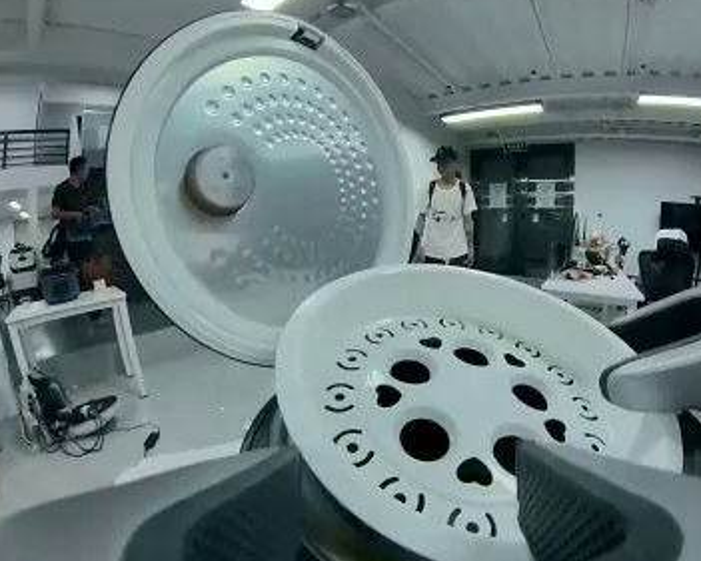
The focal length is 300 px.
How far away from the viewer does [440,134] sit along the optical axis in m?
4.152

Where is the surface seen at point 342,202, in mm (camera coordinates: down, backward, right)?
(-67, -259, -8)

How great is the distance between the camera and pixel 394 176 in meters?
0.299

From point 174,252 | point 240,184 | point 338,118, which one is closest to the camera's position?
point 174,252

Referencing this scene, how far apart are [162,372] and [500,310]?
2.903 meters

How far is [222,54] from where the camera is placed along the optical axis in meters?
0.169

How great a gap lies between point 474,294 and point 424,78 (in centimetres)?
382.9

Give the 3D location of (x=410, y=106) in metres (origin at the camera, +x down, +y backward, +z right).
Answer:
(-2.240, -3.555, 0.696)

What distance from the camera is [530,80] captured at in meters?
2.756

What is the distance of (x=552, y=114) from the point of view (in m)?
3.238

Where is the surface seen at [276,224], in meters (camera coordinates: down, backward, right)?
(-0.040, -0.216, -0.053)

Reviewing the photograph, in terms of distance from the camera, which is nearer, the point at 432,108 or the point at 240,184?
the point at 240,184

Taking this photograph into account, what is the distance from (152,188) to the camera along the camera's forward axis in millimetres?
150

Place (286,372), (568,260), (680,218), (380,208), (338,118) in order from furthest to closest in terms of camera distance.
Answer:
1. (680,218)
2. (568,260)
3. (380,208)
4. (338,118)
5. (286,372)

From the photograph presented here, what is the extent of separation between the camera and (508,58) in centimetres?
243.3

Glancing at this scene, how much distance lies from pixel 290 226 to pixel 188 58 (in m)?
0.127

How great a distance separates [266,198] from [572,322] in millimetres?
238

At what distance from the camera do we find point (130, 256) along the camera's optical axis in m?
0.138

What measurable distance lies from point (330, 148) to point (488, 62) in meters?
3.485

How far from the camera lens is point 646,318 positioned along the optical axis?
0.474 feet

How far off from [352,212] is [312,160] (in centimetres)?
5.8

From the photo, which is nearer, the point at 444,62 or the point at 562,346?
the point at 562,346

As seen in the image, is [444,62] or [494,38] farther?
[444,62]
